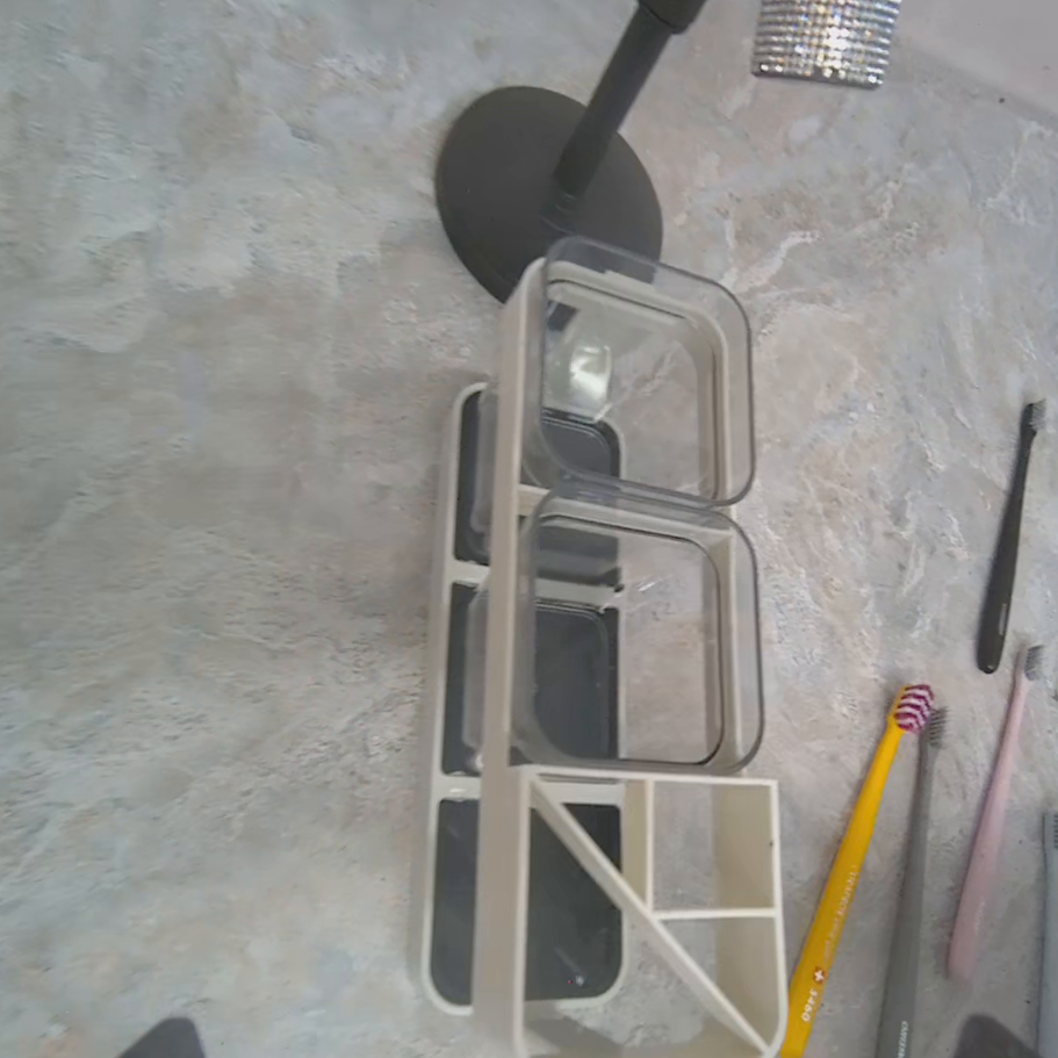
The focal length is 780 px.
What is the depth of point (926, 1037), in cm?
36.0
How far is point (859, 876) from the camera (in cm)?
36.4
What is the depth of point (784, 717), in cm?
36.5
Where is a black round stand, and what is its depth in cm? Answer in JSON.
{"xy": [502, 146], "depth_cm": 35.2}
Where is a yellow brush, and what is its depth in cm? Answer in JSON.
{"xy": [912, 707], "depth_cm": 38.3}
